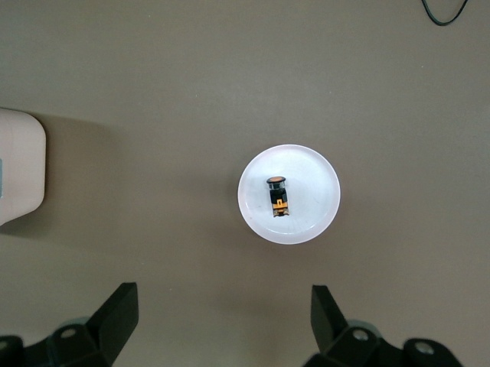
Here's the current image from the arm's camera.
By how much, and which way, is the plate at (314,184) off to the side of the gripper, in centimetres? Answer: 13.7 right
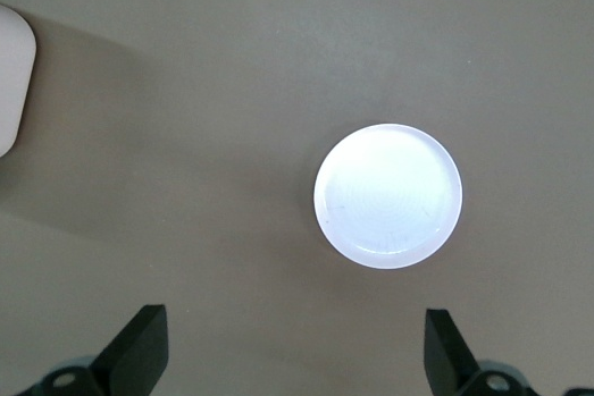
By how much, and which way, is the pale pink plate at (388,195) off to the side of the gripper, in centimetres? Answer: 9.1 right
